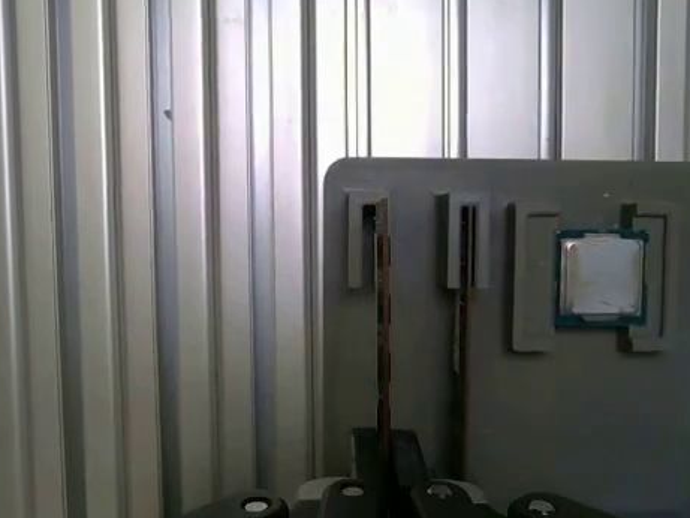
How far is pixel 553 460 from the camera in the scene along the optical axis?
0.788ft

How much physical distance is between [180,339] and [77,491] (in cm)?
7.9

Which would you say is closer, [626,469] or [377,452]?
[377,452]

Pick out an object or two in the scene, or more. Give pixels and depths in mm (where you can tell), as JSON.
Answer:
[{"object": "grey holder tray", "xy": [535, 409], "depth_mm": 239}, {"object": "ram", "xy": [383, 333]}, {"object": "ribbed metal table", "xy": [87, 274], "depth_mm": 238}, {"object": "square silver processor chip", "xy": [602, 277], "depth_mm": 225}]

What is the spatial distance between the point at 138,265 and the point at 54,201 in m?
0.042

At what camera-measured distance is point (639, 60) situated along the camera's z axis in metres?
0.241

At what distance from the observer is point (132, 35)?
235 mm

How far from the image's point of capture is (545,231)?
0.226 meters

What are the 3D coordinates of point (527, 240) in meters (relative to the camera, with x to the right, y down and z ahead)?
(0.069, -0.007, 0.225)

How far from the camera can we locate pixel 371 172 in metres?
0.232

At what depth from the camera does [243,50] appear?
0.236 m

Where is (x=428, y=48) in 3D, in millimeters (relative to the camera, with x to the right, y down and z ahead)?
(34, -85, 238)

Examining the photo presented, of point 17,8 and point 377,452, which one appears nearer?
point 377,452

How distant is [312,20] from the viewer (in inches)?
9.32

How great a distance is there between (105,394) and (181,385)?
0.032 m

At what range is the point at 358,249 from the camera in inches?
8.92

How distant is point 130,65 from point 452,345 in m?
0.170

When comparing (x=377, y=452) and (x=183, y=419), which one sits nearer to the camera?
(x=377, y=452)
